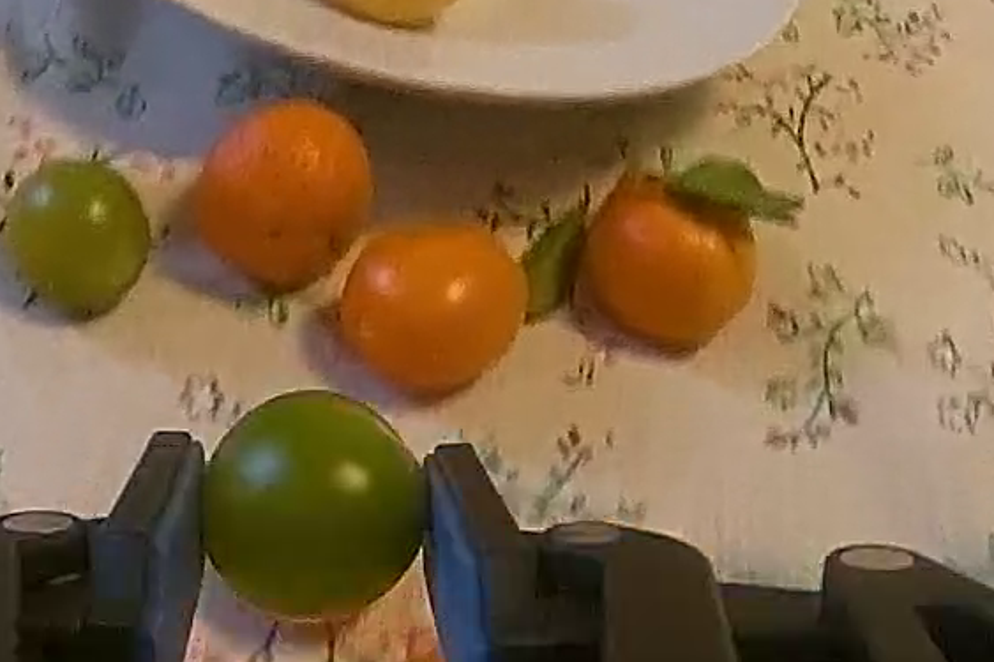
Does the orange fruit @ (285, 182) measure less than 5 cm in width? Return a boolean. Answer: true
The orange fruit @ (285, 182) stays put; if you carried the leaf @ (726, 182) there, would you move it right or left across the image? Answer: left
